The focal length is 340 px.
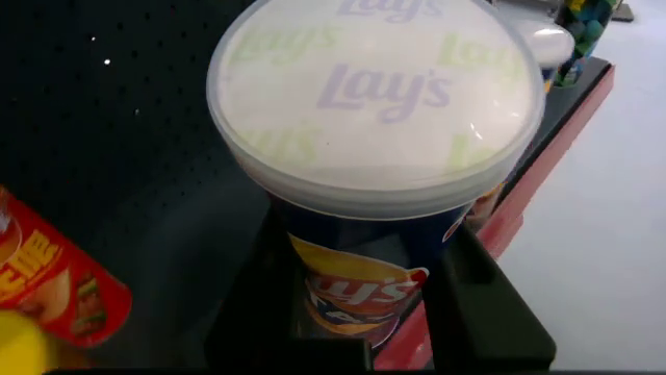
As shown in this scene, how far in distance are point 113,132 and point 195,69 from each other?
10.9 centimetres

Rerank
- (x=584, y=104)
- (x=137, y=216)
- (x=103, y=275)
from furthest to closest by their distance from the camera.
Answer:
1. (x=584, y=104)
2. (x=137, y=216)
3. (x=103, y=275)

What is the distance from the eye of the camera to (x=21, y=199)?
316mm

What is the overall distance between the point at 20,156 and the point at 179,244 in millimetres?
165

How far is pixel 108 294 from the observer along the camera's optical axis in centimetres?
32.1

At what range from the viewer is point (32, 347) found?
4.74 inches

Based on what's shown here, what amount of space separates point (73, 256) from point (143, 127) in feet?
0.486

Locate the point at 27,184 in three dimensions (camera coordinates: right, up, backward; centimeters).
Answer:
(-28.0, 0.8, -31.4)

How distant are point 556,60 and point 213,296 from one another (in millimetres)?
356

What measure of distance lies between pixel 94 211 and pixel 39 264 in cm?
11.9

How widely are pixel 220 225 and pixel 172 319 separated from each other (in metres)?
0.116

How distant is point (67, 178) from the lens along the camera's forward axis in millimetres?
334

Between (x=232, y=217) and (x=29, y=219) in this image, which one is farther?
(x=232, y=217)

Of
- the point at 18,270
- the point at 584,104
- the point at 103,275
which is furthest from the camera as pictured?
the point at 584,104

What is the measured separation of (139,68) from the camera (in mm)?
337

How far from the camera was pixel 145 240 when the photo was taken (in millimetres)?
404

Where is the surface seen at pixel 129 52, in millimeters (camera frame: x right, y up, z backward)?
(-193, 136, -326)

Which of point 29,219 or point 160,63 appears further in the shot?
point 160,63

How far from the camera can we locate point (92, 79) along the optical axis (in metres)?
0.313

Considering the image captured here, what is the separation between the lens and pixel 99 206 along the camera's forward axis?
368 mm

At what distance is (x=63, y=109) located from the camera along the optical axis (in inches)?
12.14

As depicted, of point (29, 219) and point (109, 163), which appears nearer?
point (29, 219)

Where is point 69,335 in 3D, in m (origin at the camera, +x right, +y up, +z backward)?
(-0.231, -0.126, -0.300)
